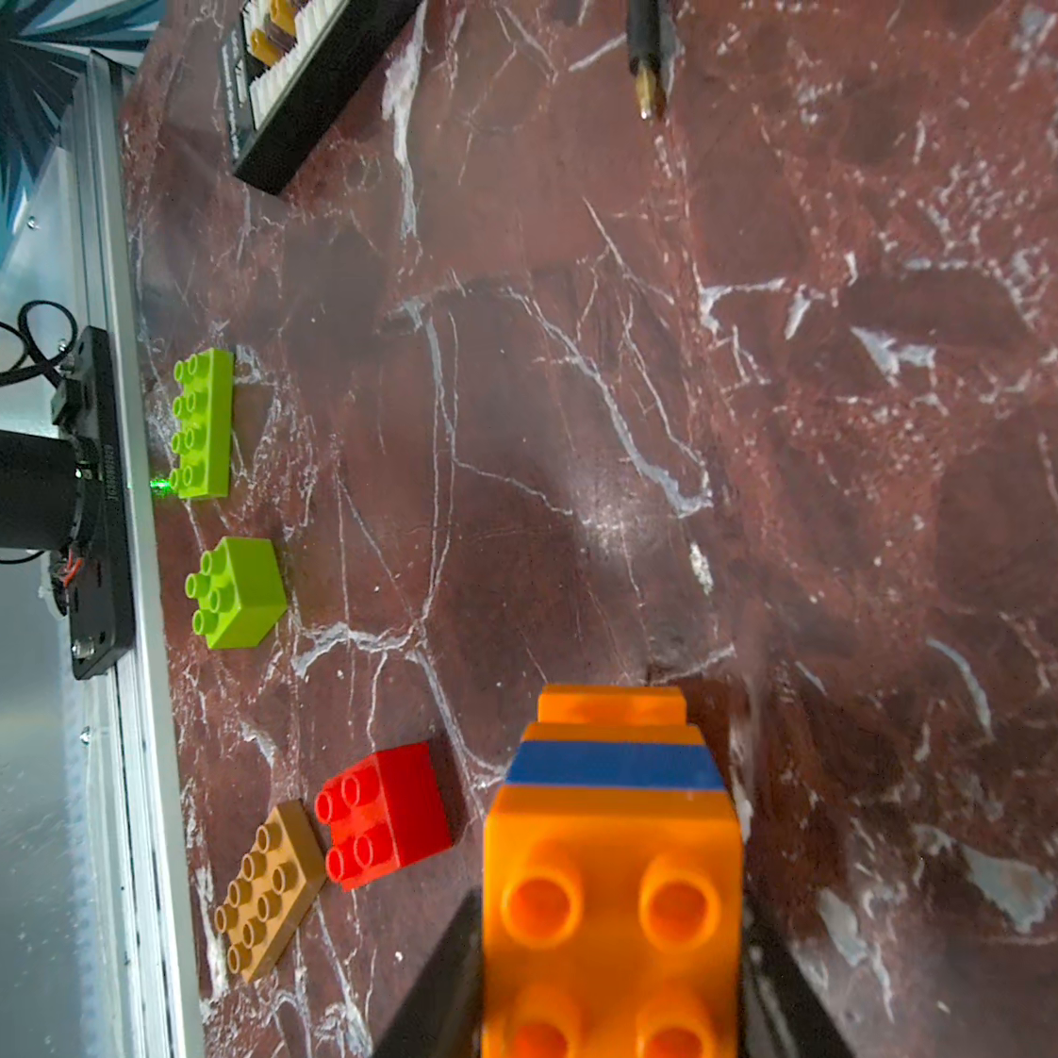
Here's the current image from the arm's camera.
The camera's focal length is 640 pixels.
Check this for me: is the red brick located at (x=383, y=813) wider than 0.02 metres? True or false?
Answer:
True
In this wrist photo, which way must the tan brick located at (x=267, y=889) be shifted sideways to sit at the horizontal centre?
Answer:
right
